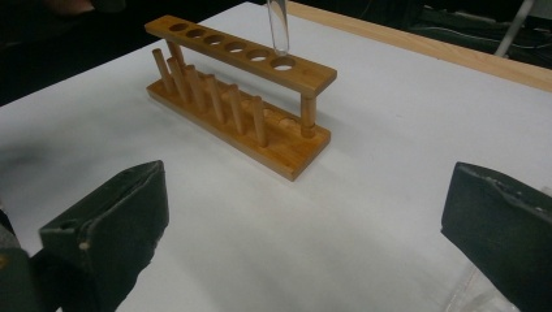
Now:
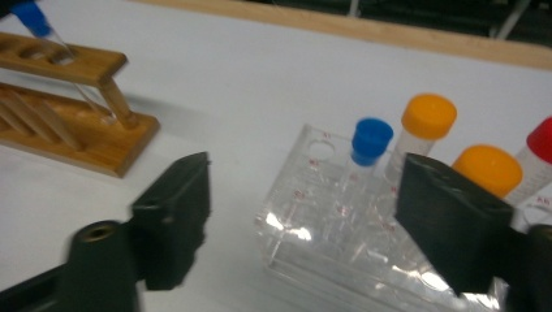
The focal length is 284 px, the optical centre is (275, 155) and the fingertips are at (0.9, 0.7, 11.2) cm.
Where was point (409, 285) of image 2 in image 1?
out of view
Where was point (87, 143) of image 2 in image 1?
[269, 141]
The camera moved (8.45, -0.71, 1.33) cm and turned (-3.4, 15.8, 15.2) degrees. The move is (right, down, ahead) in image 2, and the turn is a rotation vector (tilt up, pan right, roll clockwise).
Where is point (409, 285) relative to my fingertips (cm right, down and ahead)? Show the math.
Same point in image 1: out of view, so can't triangulate
Depth ≈ 12.9 cm
Right of the camera = (x - centre x) * depth / focal length = (409 - 275) * 12.9 / 284 = 6.1 cm
Down from the camera = (y - centre y) * depth / focal length = (285 - 155) * 12.9 / 284 = 5.9 cm
From the fingertips = (right, down, depth) - fingertips = (6.1, 5.9, 12.9) - (0.9, 0.7, 11.2) = (5.2, 5.2, 1.7) cm
Would closing now pinch that exact spot? no
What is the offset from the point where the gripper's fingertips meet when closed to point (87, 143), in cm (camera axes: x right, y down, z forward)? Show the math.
Same point in image 1: (269, 141)
Lens distortion: small
With the camera's turn undone = (269, 141) rotated by (3.4, -15.8, -15.2) degrees = (183, 136)
Disparity in x = 183 - 87 = 96 px
Pixels from centre = 183 - 275 = -92 px
Depth = (focal length * move right - pixels from centre * move ahead) / disparity = (284 * 8.45 - (-92) * 1.33) / 96 = (2399.8 - (-122.36)) / 96 = 2522.16 / 96 = 26.3 cm
Right of the camera ≈ -17.6 cm
Down from the camera ≈ -1.1 cm
From the fingertips = (right, down, depth) - fingertips = (-17.6, -1.1, 26.3) - (0.9, 0.7, 11.2) = (-18.5, -1.8, 15.1) cm
Would closing now pinch that exact spot? no
